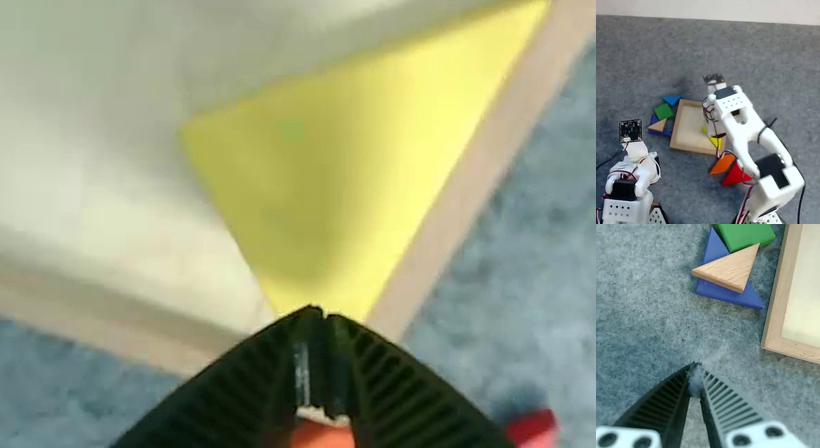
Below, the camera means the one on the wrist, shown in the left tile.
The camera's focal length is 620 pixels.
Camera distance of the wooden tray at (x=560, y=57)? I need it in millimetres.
Looking through the camera, the wooden tray at (x=560, y=57) is about 103 millimetres away.

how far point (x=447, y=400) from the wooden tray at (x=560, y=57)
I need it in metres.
From point (x=447, y=400) to the wooden tray at (x=560, y=57) it is 0.060 metres.

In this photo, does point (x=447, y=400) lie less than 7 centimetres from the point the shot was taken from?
no

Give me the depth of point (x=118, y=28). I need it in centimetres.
Along the camera's viewing axis, point (x=118, y=28) is 11.7 centimetres out.

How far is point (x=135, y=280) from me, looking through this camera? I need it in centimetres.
Point (x=135, y=280) appears at a camera distance of 14.6 centimetres.

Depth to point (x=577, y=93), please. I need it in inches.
The z-distance from the camera to point (x=577, y=93) is 4.5 inches.

